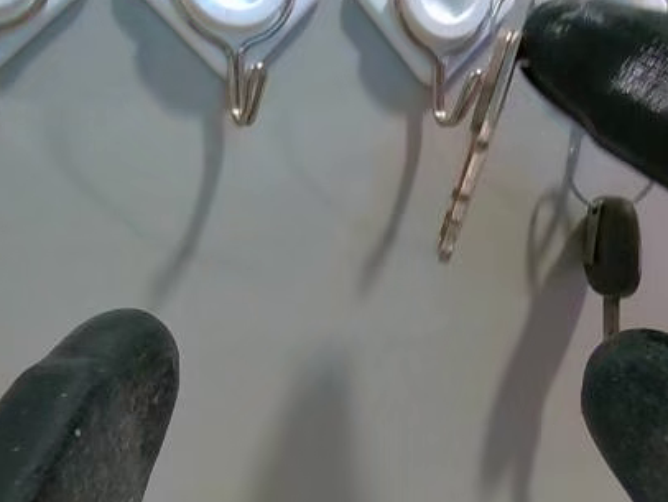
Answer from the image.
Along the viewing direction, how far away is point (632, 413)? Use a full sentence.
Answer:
The camera depth at point (632, 413) is 8.7 cm.
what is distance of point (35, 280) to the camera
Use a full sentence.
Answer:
Seen from the camera, point (35, 280) lies at a depth of 17.1 cm.
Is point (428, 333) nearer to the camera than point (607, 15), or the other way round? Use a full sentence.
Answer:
Between point (428, 333) and point (607, 15), the nearer to the camera turns out to be point (607, 15).
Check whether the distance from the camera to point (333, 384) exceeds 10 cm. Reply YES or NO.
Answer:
YES
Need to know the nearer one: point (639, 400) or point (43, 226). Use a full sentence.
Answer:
Depth-wise, of point (639, 400) and point (43, 226), the nearer is point (639, 400).
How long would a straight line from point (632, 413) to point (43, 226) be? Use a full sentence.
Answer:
The straight-line distance between point (632, 413) and point (43, 226) is 14.3 cm.
